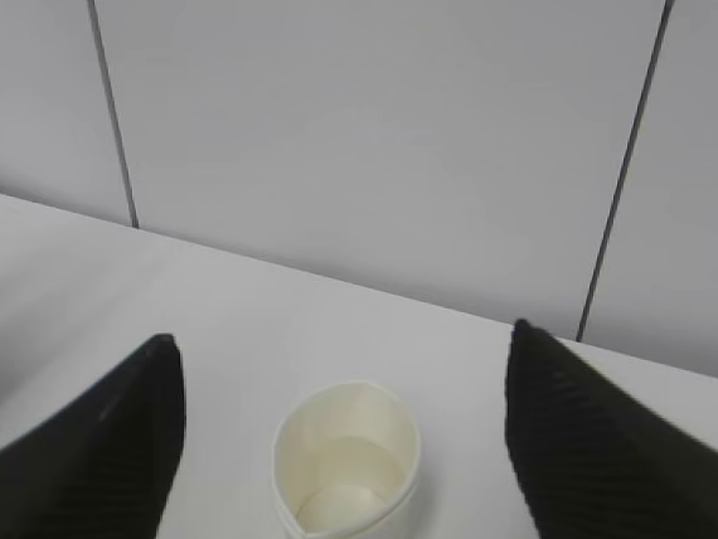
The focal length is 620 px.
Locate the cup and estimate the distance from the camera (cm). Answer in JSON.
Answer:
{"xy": [344, 477], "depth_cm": 34.0}

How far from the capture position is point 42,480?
73 mm

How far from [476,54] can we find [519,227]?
12.5 cm

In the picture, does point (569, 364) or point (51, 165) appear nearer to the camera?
point (569, 364)

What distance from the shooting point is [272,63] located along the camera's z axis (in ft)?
1.448

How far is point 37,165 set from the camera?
603 millimetres

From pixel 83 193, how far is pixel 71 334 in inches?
7.32

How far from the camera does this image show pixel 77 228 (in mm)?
585

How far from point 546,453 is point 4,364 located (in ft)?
1.453

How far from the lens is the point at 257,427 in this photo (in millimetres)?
397

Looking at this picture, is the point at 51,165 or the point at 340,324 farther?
the point at 51,165

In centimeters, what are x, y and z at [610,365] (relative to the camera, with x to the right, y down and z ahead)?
(17.5, 6.7, 43.9)

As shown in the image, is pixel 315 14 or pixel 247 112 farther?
pixel 247 112

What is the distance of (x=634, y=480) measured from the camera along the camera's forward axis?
0.259ft

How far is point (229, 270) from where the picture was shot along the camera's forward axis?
1.742 ft

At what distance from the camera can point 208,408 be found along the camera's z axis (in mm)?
410

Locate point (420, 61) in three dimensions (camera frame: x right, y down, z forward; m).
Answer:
(0.040, -0.136, 0.400)

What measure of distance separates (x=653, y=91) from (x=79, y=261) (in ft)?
1.522
